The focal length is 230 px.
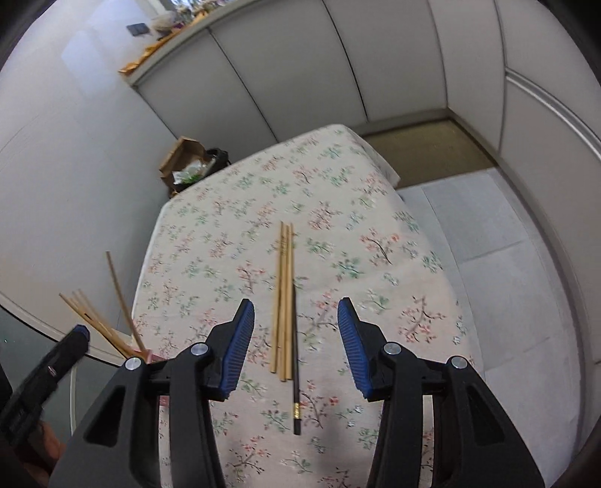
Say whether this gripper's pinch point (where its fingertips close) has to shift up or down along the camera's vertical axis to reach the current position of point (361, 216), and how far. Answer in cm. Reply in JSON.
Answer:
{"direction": "up", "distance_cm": 8.5}

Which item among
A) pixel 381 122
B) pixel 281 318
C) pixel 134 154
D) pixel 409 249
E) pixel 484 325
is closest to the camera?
pixel 409 249

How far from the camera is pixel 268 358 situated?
275mm

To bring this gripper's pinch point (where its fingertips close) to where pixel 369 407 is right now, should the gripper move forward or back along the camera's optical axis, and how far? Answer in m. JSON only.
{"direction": "forward", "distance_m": 0.066}

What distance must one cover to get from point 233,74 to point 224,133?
0.923ft

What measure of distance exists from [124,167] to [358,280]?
813 mm

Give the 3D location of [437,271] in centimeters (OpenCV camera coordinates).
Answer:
(17.3, 2.8, 24.5)

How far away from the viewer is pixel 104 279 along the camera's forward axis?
1.586 ft

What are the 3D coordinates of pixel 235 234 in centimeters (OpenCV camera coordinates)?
(-11.5, -2.7, 42.7)

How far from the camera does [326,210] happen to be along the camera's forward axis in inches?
14.50

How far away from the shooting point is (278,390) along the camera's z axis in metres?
0.24

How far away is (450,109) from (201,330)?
120.3 cm

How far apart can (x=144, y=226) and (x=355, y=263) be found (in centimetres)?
71.1

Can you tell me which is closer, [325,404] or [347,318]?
[347,318]

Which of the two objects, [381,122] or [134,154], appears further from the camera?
[381,122]

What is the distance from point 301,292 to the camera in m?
0.31

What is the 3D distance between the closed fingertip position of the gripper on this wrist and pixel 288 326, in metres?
0.17

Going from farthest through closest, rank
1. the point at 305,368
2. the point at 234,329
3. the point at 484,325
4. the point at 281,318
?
the point at 484,325, the point at 281,318, the point at 305,368, the point at 234,329

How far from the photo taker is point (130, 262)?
1.936 feet

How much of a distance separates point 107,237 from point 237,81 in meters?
0.72

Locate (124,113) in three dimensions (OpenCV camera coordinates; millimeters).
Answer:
(-659, -519, 587)

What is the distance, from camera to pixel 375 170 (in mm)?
380

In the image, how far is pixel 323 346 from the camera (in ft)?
0.84

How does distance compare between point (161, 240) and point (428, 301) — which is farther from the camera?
point (161, 240)

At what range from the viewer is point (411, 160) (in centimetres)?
76.9

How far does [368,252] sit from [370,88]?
797 millimetres

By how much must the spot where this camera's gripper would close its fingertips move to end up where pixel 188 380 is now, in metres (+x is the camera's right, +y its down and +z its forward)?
(-0.036, 0.006, -0.069)
